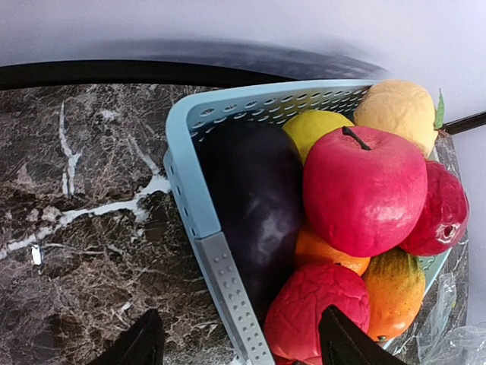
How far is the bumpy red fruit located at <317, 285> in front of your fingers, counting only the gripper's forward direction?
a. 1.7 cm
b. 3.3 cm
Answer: b
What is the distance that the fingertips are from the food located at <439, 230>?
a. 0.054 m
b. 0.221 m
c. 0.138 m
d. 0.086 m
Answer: c
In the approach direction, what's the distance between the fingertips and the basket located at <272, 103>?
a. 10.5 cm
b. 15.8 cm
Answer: a
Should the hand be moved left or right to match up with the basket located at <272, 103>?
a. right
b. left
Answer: a
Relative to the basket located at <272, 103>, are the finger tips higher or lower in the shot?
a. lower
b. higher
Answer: a
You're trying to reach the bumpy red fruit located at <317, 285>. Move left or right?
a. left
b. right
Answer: b
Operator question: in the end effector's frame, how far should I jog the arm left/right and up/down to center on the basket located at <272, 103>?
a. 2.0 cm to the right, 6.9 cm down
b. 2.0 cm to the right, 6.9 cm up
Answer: b
